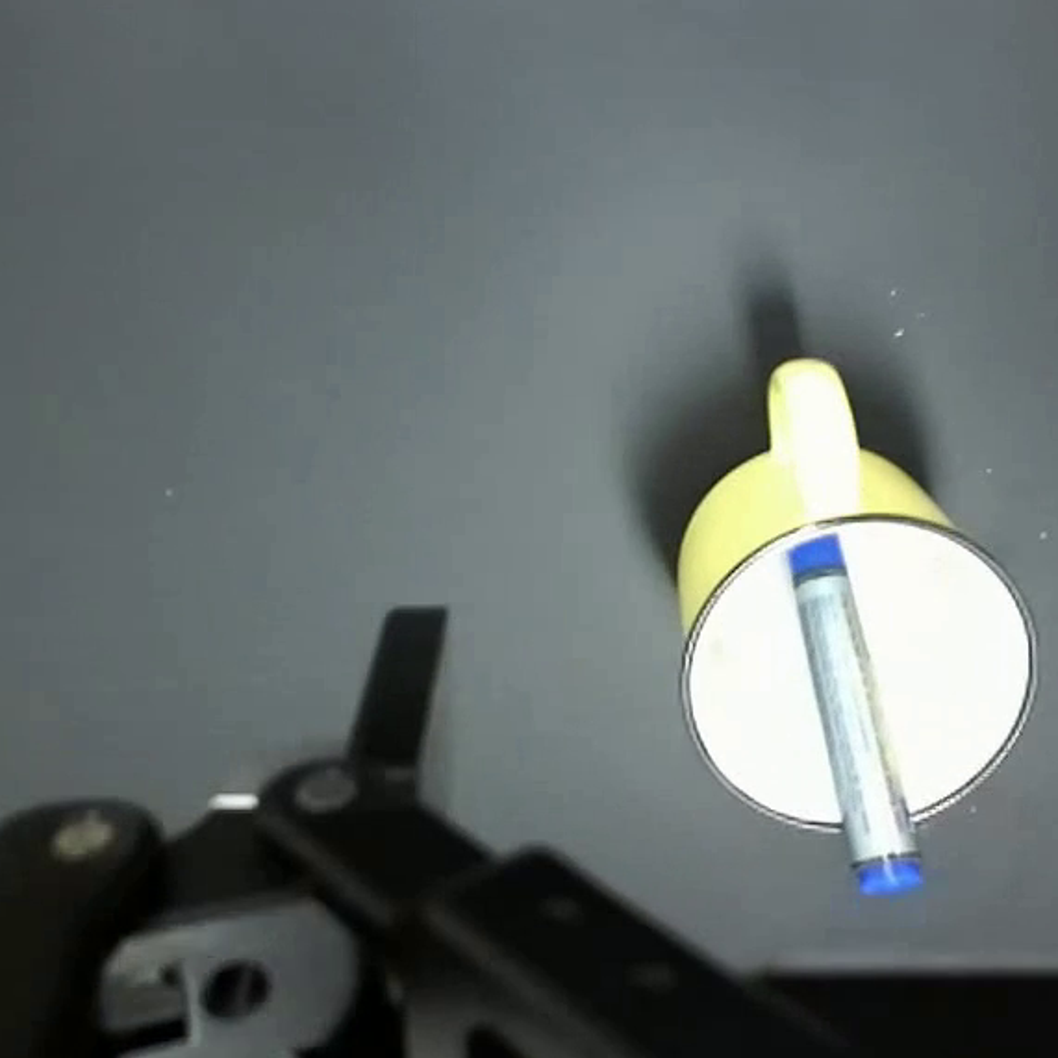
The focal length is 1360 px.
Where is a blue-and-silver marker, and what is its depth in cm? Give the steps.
Pixel: (881, 834)
Edge pixels: (806, 541), (894, 893)
Size in the image = √((894 - 806)² + (893 - 541)²) = 363 px
Real size ≈ 9.8 cm
Depth = focal length · real size / size in the image = 1360 · 9.8 / 363 = 36.7 cm
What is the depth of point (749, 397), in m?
0.437
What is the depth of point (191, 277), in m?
0.426
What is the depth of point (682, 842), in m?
0.492
